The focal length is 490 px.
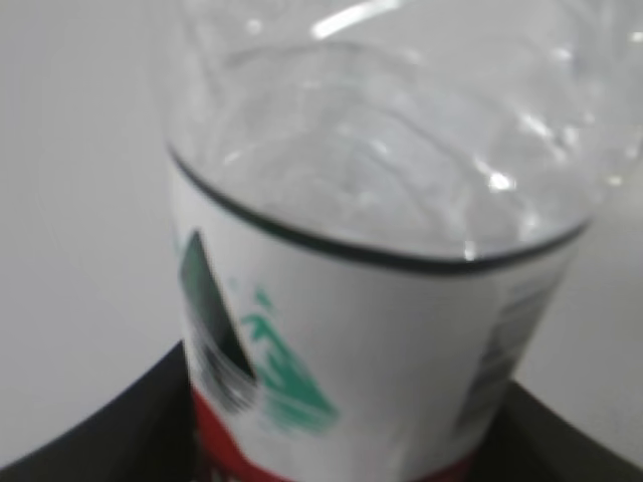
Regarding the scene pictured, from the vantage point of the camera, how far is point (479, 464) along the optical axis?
0.298ft

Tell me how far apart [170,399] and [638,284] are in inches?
6.46

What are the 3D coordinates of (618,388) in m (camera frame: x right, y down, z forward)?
(0.107, 0.059, 0.180)

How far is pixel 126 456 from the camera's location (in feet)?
0.230

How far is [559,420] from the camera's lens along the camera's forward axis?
8.2 centimetres

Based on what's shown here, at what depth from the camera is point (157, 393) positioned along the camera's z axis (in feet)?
0.288

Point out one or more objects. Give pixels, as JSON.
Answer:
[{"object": "bottle", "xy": [382, 300]}]

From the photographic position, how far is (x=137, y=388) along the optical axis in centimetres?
8.9

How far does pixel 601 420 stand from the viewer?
0.186 meters

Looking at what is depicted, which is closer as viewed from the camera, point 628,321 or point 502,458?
point 502,458

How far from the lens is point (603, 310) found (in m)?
0.188

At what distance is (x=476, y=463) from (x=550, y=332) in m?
0.137

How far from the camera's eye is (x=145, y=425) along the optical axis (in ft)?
0.258

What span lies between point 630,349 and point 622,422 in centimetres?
2.7

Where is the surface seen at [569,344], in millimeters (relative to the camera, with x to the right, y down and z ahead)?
(100, 49, 201)

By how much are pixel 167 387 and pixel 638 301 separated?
0.163 m
